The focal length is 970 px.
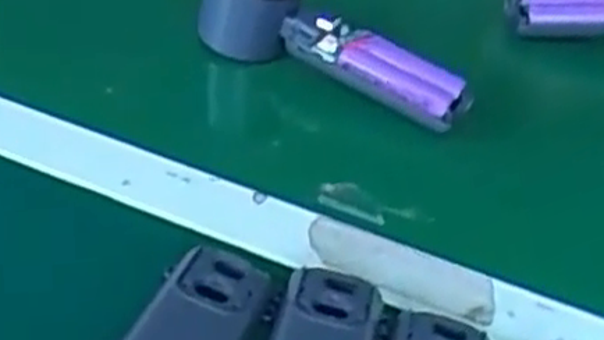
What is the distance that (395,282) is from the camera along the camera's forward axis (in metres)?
0.44

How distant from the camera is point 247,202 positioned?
0.46 meters

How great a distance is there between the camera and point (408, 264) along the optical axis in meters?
0.45

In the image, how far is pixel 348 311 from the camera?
396 millimetres

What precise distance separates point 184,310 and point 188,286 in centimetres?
1.5

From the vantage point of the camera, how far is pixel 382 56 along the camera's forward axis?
1.761 ft

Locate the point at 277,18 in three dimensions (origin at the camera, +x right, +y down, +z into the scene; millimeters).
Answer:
(-14, -85, 548)

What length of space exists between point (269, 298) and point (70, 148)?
139 millimetres

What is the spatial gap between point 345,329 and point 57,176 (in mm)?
161

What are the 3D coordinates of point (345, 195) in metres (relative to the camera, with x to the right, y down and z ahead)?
(0.021, 0.013, 0.483)

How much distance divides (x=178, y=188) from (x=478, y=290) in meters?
0.15

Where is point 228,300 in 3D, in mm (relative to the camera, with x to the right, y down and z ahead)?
(-29, 52, 385)

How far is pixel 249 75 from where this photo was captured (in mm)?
560

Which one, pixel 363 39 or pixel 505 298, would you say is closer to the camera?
pixel 505 298

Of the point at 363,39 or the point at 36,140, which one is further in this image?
the point at 363,39

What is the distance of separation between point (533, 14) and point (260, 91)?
0.612 ft

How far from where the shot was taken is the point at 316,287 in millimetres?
407

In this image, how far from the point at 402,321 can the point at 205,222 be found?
0.10 m

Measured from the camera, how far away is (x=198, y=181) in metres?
0.47

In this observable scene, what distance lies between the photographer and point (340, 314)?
0.39m

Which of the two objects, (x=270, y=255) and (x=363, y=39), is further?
(x=363, y=39)
